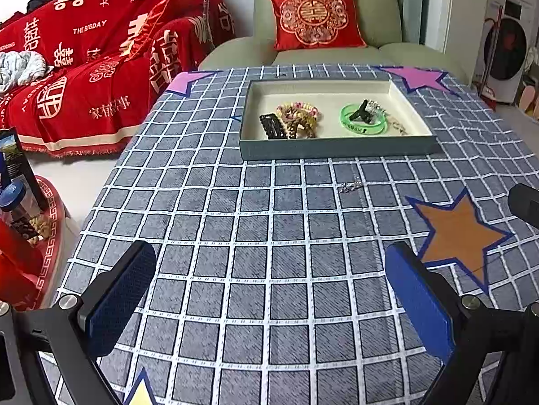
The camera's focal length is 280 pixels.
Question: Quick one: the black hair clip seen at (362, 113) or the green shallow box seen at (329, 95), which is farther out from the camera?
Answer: the green shallow box

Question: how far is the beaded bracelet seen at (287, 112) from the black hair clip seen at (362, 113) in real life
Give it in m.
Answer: approx. 0.125 m

